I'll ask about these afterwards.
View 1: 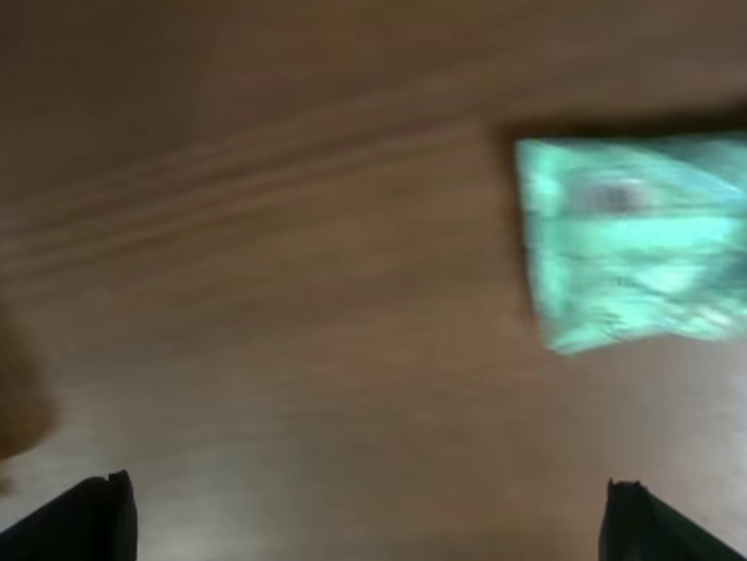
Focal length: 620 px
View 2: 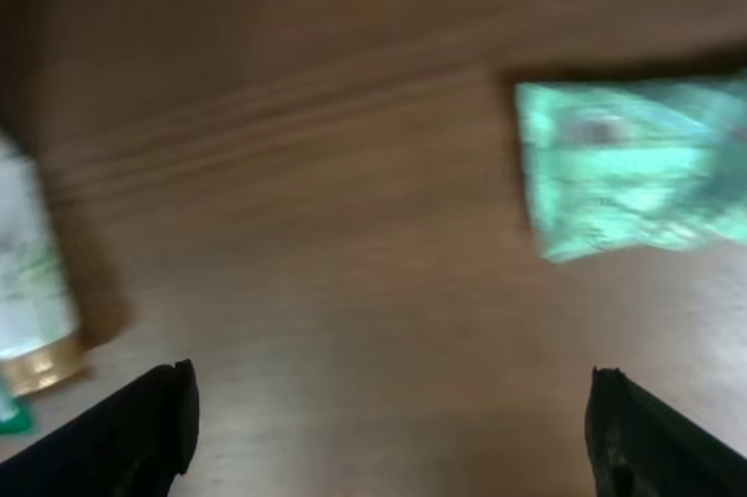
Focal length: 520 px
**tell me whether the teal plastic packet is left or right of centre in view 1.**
Right.

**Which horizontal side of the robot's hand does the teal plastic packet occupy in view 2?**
Right.

